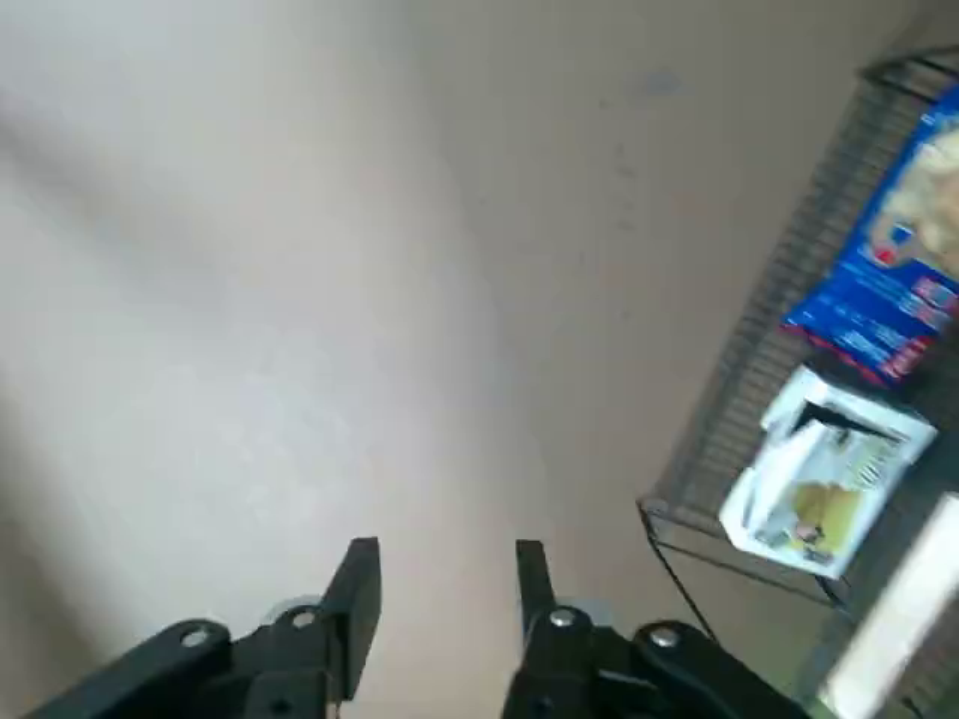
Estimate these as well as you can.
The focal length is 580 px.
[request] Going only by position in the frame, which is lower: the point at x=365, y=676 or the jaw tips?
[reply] The point at x=365, y=676
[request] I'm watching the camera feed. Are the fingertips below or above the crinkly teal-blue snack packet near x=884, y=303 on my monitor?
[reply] Below
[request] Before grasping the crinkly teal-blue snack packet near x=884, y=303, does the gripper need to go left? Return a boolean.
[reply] False
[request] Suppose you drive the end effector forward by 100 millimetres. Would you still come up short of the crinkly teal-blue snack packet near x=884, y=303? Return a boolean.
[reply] True
